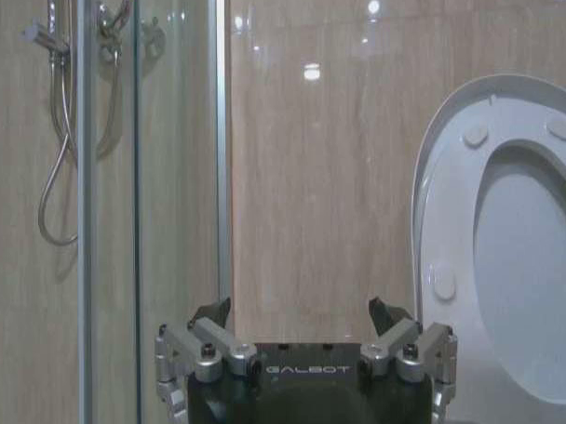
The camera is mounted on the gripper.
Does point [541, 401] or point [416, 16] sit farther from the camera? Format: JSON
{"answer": "point [416, 16]"}
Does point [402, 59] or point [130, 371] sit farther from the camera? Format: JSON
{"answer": "point [402, 59]"}
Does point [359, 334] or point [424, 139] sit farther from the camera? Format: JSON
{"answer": "point [359, 334]"}
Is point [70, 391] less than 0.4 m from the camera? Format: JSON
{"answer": false}
